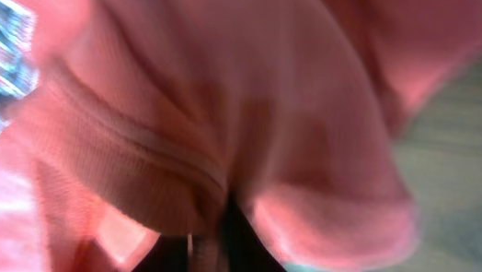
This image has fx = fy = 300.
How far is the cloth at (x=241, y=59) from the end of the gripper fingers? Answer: 5.9 centimeters
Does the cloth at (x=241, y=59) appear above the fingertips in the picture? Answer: yes
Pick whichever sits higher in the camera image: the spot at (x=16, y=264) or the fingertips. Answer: the fingertips
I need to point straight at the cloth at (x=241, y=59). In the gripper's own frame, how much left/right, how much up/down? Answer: right by 1.4 centimeters / up by 3.9 centimeters
